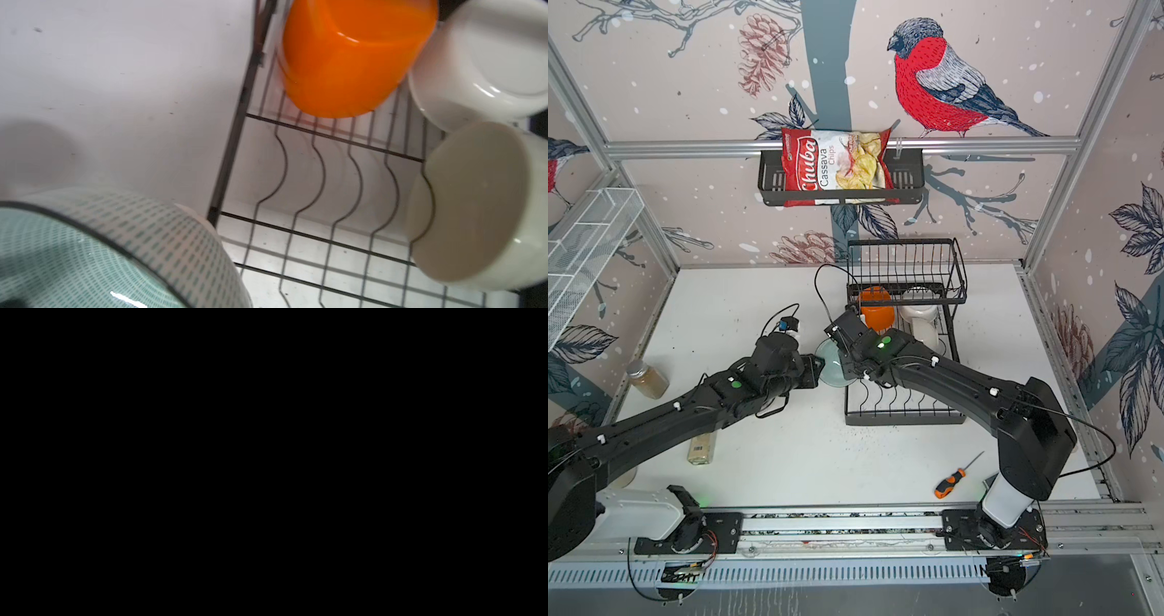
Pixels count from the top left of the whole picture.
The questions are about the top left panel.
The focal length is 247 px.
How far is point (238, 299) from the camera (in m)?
0.075
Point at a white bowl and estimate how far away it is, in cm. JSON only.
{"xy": [495, 55], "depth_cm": 19.0}
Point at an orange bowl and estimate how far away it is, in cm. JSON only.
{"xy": [354, 48], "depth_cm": 16.7}
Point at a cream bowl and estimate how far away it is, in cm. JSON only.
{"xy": [491, 206], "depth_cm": 16.2}
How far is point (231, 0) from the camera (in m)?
0.278
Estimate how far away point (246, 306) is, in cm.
7.9
